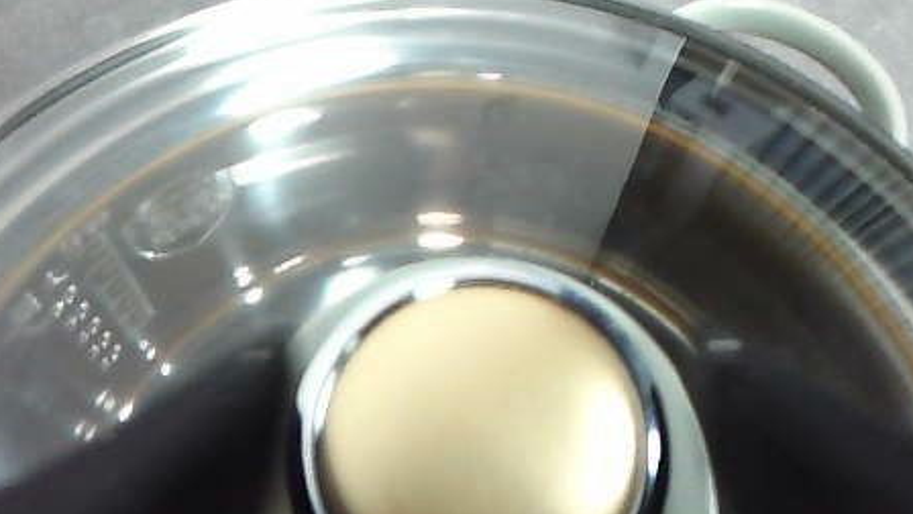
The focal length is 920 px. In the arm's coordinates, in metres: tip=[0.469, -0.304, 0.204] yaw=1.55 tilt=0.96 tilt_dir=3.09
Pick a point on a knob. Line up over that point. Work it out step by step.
Knob: at (488, 449)
Where the gripper would land: (491, 351)
Gap right in the picture ≈ -0.002 m
Gap up in the picture ≈ -0.018 m
Picture right, in the arm's axes = (cos(yaw), sin(yaw)) = (cos(1.55), sin(1.55)) = (0.021, 1.000)
Picture up, in the arm's axes = (-sin(yaw), cos(yaw)) = (-1.000, 0.021)
Move = gap right × picture right + gap up × picture up = -0.002 × (0.021, 1.000) + (-0.018) × (-1.000, 0.021) = (0.018, -0.002) m
Goal = tip + move = (0.469, -0.304) + (0.018, -0.002) = (0.487, -0.306) m
Length of the move = √(0.018² + (-0.002)²) = 0.018 m
Lined up to begin with (within 0.02 m)? 0.018 < 0.02, so yes
